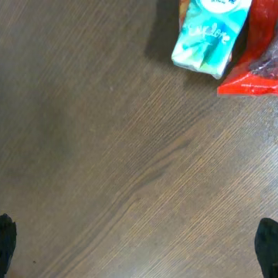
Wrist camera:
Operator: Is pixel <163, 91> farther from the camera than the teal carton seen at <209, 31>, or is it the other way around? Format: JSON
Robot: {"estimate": "pixel <163, 91>"}
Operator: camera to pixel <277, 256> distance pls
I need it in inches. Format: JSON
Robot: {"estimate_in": 3}
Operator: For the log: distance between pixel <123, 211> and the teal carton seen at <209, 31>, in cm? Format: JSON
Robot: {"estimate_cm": 23}
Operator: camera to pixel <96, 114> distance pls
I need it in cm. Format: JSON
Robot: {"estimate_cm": 32}
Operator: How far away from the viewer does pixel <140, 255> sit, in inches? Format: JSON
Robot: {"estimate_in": 13}
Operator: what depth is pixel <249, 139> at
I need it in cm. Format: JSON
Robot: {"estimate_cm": 29}
